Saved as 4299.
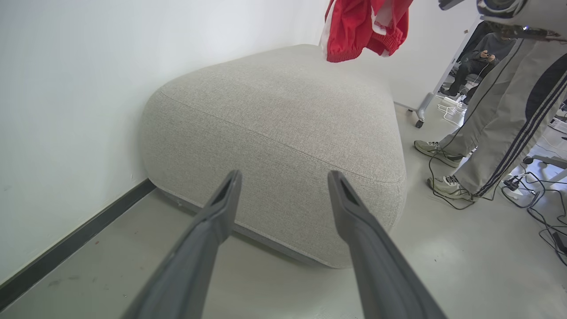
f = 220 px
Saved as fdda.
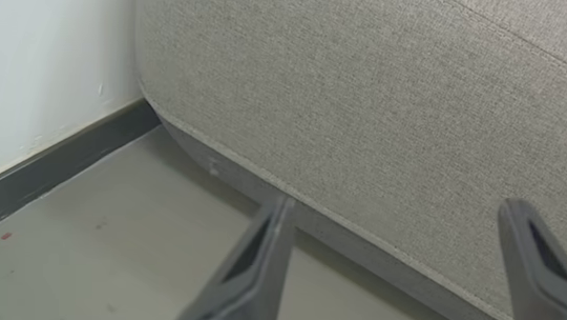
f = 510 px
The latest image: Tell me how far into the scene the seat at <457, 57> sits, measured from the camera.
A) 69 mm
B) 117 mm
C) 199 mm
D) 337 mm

D

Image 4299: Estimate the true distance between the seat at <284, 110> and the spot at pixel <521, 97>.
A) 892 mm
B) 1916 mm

A

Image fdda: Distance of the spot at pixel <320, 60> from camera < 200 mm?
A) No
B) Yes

A

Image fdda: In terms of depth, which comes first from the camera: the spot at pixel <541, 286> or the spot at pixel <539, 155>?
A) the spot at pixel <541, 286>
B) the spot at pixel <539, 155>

A

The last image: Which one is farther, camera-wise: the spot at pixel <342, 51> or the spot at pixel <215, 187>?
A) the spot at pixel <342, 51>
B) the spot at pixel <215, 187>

B

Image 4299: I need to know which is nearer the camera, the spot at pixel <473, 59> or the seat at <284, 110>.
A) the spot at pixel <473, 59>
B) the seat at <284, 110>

B

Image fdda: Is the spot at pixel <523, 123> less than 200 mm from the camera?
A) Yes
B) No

B

